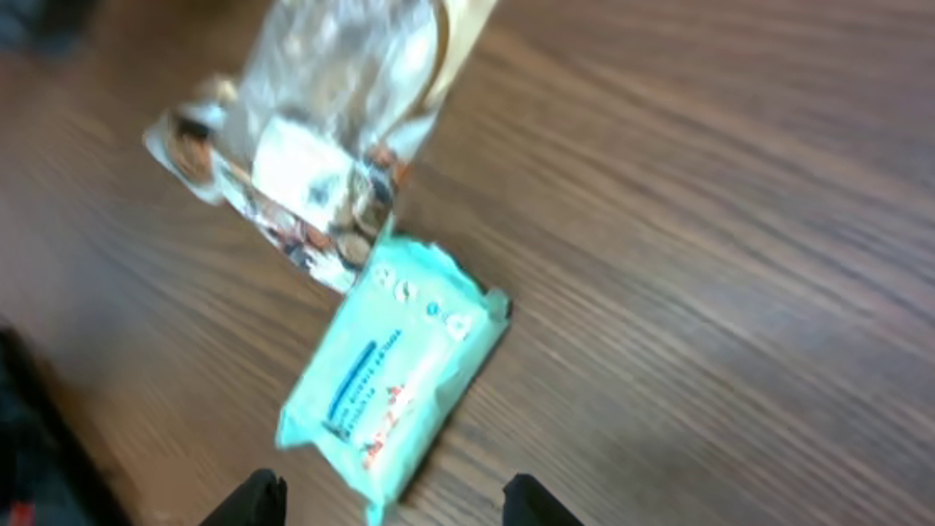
The width of the teal packet is 0.070 m.
In the real world, the longest dimension of the teal packet is about 0.110 m.
